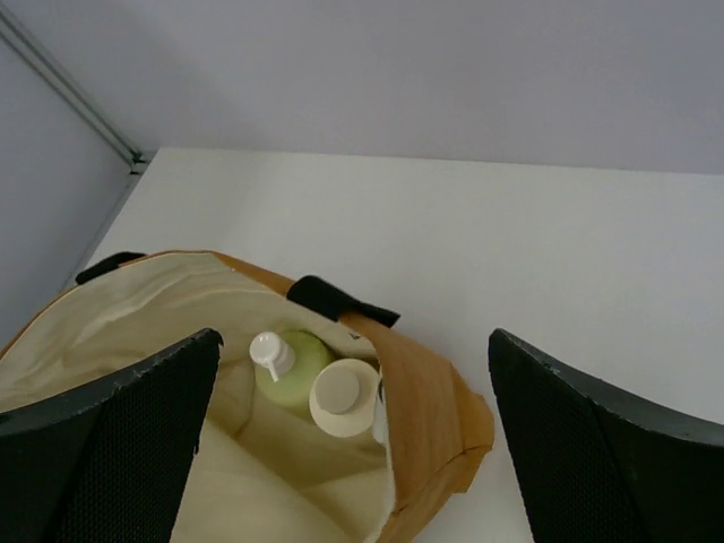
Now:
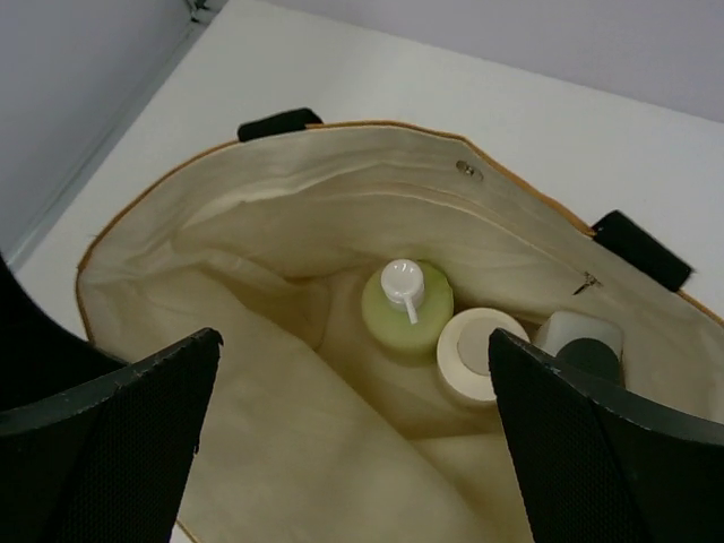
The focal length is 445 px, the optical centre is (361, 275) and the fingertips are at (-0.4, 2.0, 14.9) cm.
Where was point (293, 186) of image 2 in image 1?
[137, 303]
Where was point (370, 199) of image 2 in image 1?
[210, 297]
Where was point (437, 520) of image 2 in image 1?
out of view
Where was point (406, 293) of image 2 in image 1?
[267, 358]
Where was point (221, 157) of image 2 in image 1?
[72, 297]
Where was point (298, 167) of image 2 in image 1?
[130, 291]
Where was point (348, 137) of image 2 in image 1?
[149, 266]
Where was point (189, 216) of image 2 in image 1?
[73, 338]
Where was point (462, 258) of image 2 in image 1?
[313, 322]
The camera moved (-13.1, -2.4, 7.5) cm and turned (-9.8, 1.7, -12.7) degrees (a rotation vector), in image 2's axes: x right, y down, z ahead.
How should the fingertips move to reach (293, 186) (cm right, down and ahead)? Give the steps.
Match in image 1: (137, 303)
Lens distortion: small
Corrected for the turn = (137, 303) rotated by (9.8, -1.7, 12.7) degrees = (125, 174)
Parallax in x = 125 − 293 = -168 px
Pixels from centre = 125 − 361 = -236 px
Depth = (focal length × move right − pixels from centre × move ahead) / parallax = (445 × (-13.1) − (-236) × 7.5) / (-168) = (-5829.5 − (-1770)) / (-168) = -4059.5 / (-168) = 24.2 cm
Right of the camera = (x − centre x) × depth / focal length = (293 − 361) × 24.2 / 445 = -3.7 cm
Down from the camera = (y − centre y) × depth / focal length = (186 − 275) × 24.2 / 445 = -4.8 cm
From the fingertips = (right, down, depth) − fingertips = (-3.7, -4.8, 24.2) − (-0.4, 2.0, 14.9) = (-3.3, -6.8, 9.3) cm
Between the fingers? no
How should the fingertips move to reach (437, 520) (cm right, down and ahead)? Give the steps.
Match in image 1: out of view, so can't triangulate
Estimated depth ≈ 26.8 cm
Right of the camera ≈ 4.6 cm
Down from the camera ≈ 15.0 cm
From the fingertips = (right, down, depth) − fingertips = (4.6, 15.0, 26.8) − (-0.4, 2.0, 14.9) = (5.0, 13.0, 11.9) cm
Between the fingers? no
